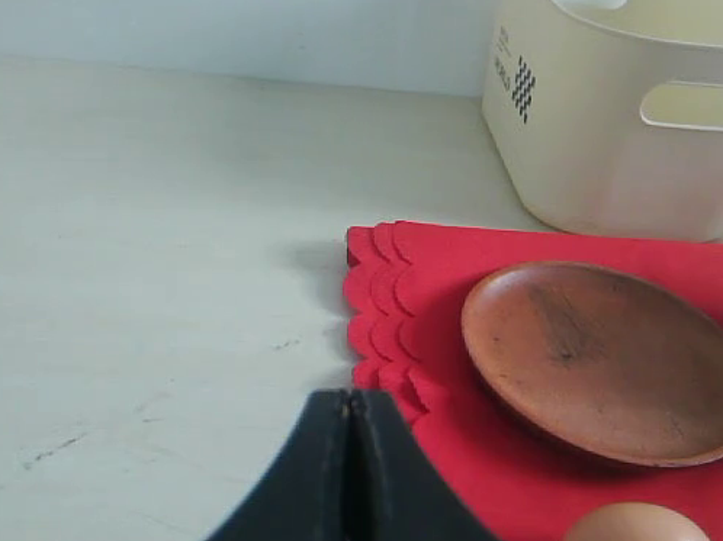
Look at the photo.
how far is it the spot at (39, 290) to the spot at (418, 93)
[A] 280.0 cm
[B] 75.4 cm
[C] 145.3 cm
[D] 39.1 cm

D

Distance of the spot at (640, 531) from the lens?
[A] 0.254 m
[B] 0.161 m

A

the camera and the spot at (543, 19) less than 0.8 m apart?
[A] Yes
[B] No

A

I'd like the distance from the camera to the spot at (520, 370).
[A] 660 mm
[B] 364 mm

B

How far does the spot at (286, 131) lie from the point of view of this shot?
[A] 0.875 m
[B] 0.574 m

B

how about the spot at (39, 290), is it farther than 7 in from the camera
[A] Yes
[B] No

A

